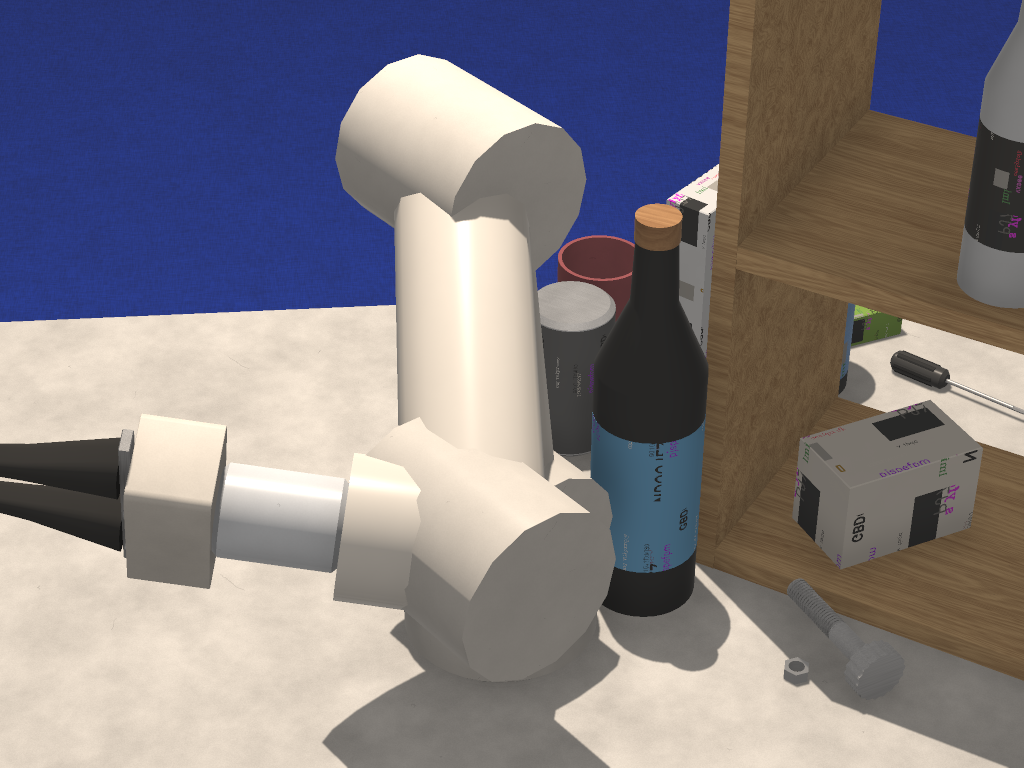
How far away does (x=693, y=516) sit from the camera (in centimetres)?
148.8

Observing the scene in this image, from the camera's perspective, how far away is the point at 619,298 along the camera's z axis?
5.484ft

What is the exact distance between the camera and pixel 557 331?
5.247 feet

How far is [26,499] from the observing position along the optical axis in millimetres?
1150

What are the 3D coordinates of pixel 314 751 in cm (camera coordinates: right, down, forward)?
(-12.8, 23.7, 140.7)

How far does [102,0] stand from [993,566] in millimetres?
2867

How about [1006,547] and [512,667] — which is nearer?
[512,667]

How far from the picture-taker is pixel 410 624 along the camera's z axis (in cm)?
148.0

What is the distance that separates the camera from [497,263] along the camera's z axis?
1.208 meters

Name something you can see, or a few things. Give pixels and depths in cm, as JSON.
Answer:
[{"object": "bottle", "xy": [651, 427], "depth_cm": 142.2}, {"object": "box", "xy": [886, 483], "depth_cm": 150.4}]

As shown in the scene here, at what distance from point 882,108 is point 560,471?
2.439 metres

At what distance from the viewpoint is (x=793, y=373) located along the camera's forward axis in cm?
158.8

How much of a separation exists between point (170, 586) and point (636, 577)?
33.0 cm

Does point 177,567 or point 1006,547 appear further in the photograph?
point 1006,547

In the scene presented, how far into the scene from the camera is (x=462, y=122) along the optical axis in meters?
1.233

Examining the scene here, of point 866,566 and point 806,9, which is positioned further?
point 866,566

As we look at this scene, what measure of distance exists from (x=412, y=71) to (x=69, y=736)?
19.38 inches

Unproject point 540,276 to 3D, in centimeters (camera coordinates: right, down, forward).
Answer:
(4.3, -16.1, 326.5)
